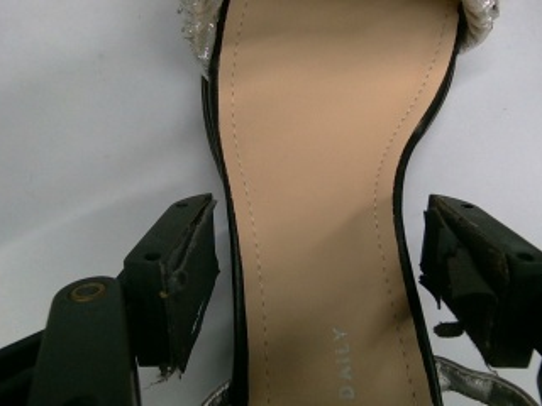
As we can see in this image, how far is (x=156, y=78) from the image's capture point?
12.5 cm

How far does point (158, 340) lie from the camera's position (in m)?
0.070

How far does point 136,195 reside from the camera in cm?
12.3

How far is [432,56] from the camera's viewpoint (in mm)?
119

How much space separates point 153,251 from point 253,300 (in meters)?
0.029

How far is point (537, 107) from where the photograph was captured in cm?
14.2

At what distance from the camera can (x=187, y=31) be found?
0.359ft

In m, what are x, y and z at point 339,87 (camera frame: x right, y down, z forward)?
(0.022, -0.036, 0.114)

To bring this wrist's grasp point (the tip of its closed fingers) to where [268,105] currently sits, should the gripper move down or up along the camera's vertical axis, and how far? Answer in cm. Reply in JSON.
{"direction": "up", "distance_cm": 3.6}

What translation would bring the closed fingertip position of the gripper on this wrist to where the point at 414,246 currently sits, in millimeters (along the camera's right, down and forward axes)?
(35, 9, 17)

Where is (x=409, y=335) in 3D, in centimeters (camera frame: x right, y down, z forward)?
(3.4, 3.2, 8.8)

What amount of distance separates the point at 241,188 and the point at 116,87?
0.197 ft

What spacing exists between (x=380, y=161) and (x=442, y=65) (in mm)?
42

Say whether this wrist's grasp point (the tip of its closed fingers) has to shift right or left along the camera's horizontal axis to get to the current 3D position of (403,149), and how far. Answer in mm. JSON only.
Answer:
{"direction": "right", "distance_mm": 25}

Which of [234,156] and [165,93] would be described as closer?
[234,156]

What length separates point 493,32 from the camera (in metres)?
0.141

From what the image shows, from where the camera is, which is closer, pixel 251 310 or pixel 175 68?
pixel 251 310

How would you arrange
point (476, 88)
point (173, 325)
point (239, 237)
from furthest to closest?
point (476, 88) > point (239, 237) > point (173, 325)

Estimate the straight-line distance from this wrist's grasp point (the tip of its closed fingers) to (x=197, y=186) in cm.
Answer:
4.5

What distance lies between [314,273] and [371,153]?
1.64 inches

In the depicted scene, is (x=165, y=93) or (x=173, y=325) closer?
(x=173, y=325)

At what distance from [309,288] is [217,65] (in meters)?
0.072

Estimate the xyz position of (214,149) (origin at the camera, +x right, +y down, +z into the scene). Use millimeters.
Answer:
(-17, -16, 113)

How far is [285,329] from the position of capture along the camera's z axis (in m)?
0.088

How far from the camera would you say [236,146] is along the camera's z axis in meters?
0.106

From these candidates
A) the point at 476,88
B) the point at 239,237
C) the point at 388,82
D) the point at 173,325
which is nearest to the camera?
the point at 173,325

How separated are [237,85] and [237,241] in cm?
4.8
